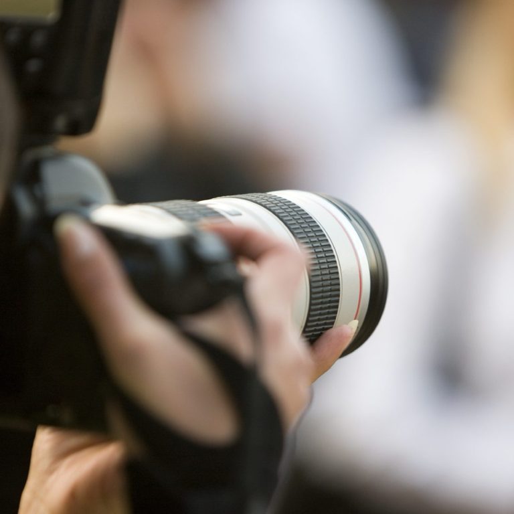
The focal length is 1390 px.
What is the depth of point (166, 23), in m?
0.918
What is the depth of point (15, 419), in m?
0.575
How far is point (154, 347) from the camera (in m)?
0.524
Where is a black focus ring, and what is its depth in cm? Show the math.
Position in the image: (318, 261)
Edges: (280, 197), (334, 324)
Size in pixels = √((334 − 280)² + (324 − 197)²) = 138 px
Actual size ≈ 6.8 cm
Depth = focal length × actual size ÷ size in pixels = 1390 × 6.8 ÷ 138 = 68.5 cm
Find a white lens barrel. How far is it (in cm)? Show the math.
Position in the image: (327, 248)
Edges: (162, 202), (383, 306)
Size in pixels = √((383 − 162)² + (306 − 202)²) = 244 px
Actual size ≈ 12.3 cm
Depth = focal length × actual size ÷ size in pixels = 1390 × 12.3 ÷ 244 = 70.1 cm
